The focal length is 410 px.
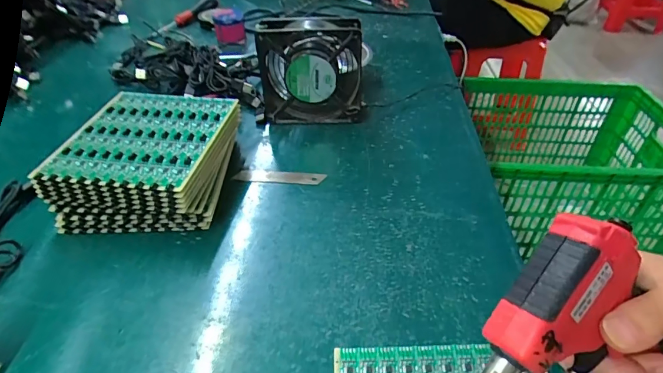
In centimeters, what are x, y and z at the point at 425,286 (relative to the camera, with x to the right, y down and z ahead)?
(7.7, 8.2, 33.4)

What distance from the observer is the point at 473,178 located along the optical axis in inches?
17.07

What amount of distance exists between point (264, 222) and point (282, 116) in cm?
17.1

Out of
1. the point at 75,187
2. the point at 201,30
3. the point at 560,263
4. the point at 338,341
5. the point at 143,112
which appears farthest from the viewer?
the point at 201,30

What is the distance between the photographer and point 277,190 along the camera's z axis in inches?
16.84

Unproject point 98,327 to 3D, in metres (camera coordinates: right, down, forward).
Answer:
(-0.178, 0.108, 0.314)

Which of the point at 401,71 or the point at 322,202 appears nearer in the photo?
the point at 322,202

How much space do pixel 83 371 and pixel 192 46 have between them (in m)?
0.438

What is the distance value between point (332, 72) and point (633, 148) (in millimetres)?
1233

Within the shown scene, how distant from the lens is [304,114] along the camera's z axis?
52.4 centimetres

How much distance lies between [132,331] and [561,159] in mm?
1520

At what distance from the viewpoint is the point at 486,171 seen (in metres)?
0.442

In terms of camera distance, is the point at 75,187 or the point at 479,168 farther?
the point at 479,168

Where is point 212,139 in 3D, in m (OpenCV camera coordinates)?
(-0.116, -0.045, 0.399)

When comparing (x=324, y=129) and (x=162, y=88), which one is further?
(x=162, y=88)

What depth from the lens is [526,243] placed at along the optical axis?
112.9cm

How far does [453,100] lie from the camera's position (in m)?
0.558

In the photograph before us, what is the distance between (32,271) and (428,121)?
44.3 centimetres

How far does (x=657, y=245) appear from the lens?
109.9cm

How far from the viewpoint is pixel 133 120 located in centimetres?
42.4

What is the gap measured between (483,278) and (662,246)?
109.2 centimetres

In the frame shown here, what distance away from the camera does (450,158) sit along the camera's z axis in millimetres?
462

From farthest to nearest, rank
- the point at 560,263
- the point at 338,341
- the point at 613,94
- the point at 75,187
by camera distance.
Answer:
the point at 613,94, the point at 75,187, the point at 338,341, the point at 560,263
